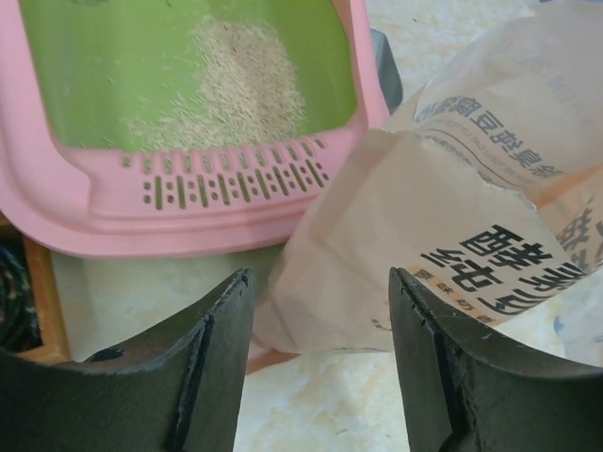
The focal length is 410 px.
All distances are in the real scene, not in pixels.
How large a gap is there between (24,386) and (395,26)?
0.591 m

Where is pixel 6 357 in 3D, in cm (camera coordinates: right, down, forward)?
(-2.7, 1.2, 3.9)

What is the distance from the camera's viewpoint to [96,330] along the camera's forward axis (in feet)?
0.952

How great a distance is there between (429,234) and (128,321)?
0.234m

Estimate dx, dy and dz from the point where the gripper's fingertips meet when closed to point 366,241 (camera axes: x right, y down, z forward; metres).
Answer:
(0.021, -0.013, 0.028)

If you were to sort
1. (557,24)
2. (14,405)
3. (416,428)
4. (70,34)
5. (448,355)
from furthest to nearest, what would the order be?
(70,34), (557,24), (416,428), (448,355), (14,405)

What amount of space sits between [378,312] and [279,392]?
0.139 m

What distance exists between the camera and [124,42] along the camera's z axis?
1.309 feet

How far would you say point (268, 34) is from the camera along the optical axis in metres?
0.446

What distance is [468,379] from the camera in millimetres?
66

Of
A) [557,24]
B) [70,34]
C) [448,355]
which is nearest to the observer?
[448,355]

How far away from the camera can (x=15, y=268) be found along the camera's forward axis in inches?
9.64

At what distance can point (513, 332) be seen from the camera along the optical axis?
38.3 centimetres

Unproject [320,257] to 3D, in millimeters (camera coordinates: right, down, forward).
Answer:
(10, 16, 204)

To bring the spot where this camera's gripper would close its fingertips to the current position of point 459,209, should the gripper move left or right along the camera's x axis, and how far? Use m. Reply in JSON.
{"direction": "right", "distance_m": 0.048}

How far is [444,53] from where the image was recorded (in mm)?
543

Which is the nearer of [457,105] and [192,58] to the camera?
[457,105]

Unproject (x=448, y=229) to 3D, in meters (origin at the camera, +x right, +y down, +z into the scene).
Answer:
(0.055, 0.001, 0.149)

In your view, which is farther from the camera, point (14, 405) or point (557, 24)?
point (557, 24)

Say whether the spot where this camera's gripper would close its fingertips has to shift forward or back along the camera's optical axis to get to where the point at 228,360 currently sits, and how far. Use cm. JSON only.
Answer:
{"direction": "back", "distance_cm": 4.1}

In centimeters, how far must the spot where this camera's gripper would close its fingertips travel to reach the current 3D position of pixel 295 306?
9.7

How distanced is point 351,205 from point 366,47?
0.645 feet

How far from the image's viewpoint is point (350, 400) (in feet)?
1.037

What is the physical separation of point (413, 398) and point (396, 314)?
30mm

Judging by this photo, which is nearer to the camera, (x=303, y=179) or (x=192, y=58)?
(x=303, y=179)

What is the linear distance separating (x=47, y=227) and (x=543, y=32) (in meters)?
0.249

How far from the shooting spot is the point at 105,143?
34.8 centimetres
